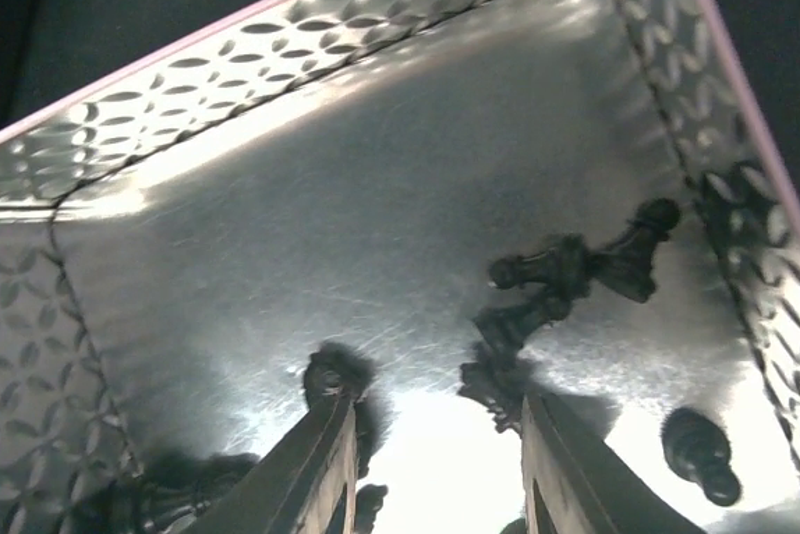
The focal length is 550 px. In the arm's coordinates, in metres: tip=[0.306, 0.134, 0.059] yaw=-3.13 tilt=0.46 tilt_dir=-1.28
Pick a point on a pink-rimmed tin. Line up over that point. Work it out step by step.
Pink-rimmed tin: pixel (261, 80)
Spot straight below the gripper: (460, 361)
Offset right in the image ≈ -0.047 m
Offset up in the image ≈ 0.071 m
Image right, in the arm's axes = (cos(yaw), sin(yaw)) = (cos(-3.13), sin(-3.13)) = (-1.000, -0.012)
Image up, in the arm's axes = (-sin(yaw), cos(yaw)) = (0.012, -1.000)
Move = offset right · image right + offset up · image up = -0.047 · (-1.000, -0.012) + 0.071 · (0.012, -1.000) = (0.048, -0.070) m
Target = tip + move = (0.306, 0.134) + (0.048, -0.070) = (0.354, 0.064) m
Length of the move = √(0.048² + (-0.070)²) = 0.085 m
Lined up already (within 0.02 m)? 0.085 ≥ 0.02, so no
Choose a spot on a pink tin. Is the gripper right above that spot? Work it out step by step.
Pink tin: pixel (191, 135)
Spot straight below the gripper: (460, 361)
Offset right in the image ≈ -0.074 m
Offset up in the image ≈ 0.060 m
Image right, in the arm's axes = (cos(yaw), sin(yaw)) = (cos(-3.13), sin(-3.13)) = (-1.000, -0.012)
Image up, in the arm's axes = (-sin(yaw), cos(yaw)) = (0.012, -1.000)
Move = offset right · image right + offset up · image up = -0.074 · (-1.000, -0.012) + 0.060 · (0.012, -1.000) = (0.075, -0.059) m
Target = tip + move = (0.306, 0.134) + (0.075, -0.059) = (0.381, 0.075) m
Length of the move = √(0.075² + (-0.059)²) = 0.095 m
Lined up (within 0.02 m)? 0.095 ≥ 0.02, so no
